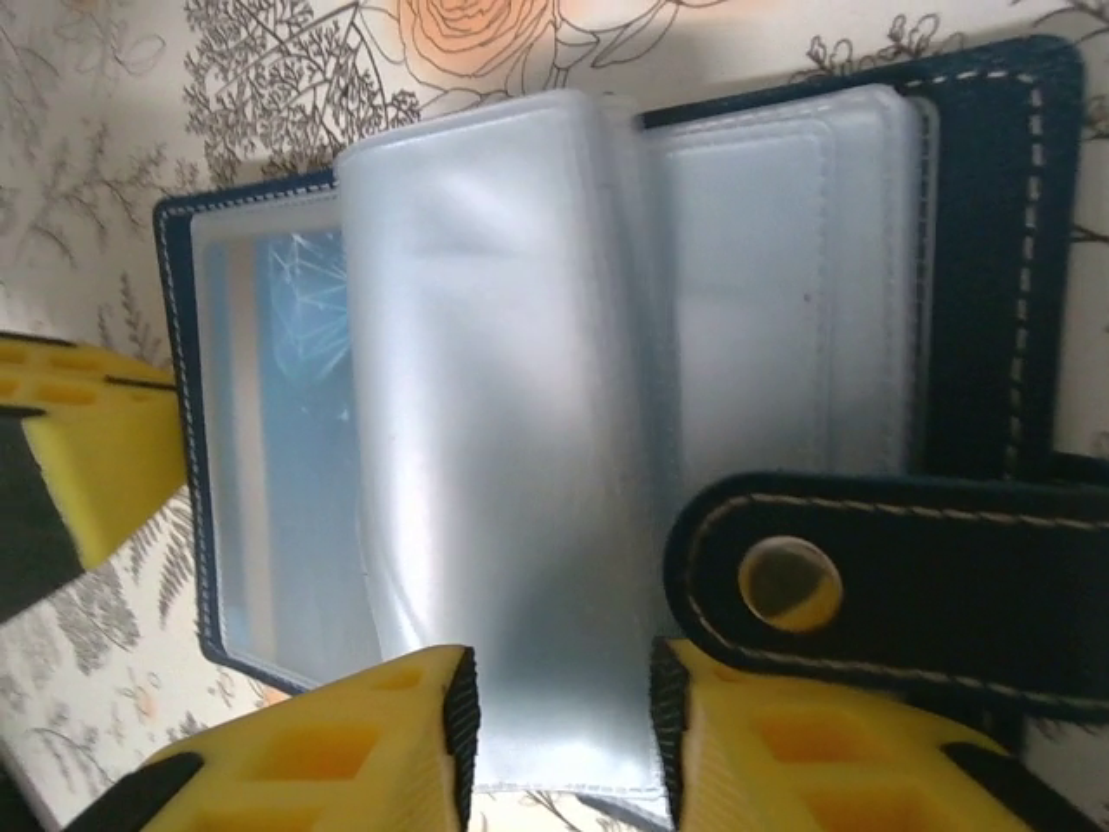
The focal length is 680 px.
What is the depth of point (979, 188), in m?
0.071
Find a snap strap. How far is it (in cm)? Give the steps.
Position in the image: (901, 581)
Edges: (884, 687), (892, 479)
Apparent size = √((892 - 884)² + (687 - 479)²) = 208 px
Actual size ≈ 2.0 cm
Distance = focal length · actual size / apparent size = 680 · 2.0 / 208 = 6.5 cm
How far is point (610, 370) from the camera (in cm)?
8.4
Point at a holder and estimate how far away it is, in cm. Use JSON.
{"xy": [1005, 260], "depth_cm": 7.1}
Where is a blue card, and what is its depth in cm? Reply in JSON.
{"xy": [295, 435], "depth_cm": 12.9}
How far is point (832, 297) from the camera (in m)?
0.082
